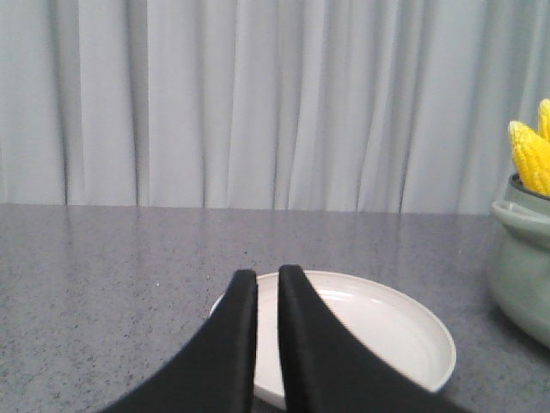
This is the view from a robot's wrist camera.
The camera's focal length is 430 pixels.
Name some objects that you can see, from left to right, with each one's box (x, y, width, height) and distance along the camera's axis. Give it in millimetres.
1. white curtain: [0, 0, 550, 213]; 788 mm
2. white plate: [254, 271, 202, 138]; 384 mm
3. green ceramic pot: [488, 175, 62, 172]; 382 mm
4. yellow banana: [509, 104, 41, 92]; 424 mm

